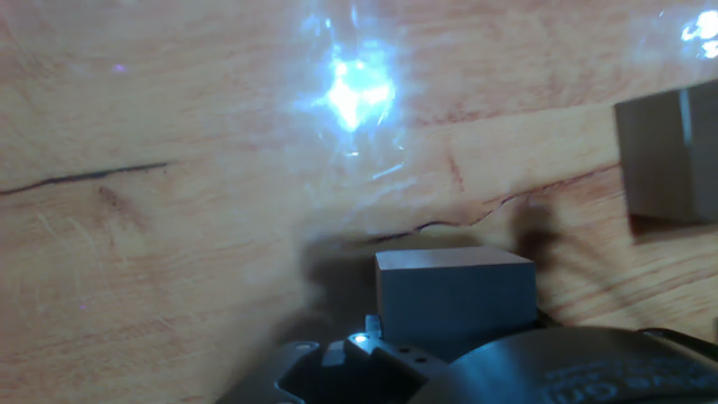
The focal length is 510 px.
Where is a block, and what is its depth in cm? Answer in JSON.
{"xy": [666, 121], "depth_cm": 23.6}
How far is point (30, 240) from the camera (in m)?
0.267
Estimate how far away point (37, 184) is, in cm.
26.5
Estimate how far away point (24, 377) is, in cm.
27.3
